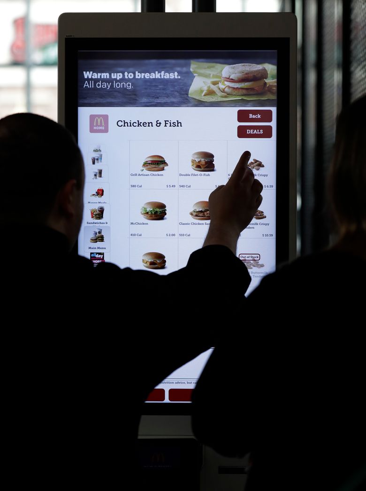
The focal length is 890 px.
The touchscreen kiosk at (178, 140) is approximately 47.4 cm in width.
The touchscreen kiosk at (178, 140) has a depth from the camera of 179.0 cm.
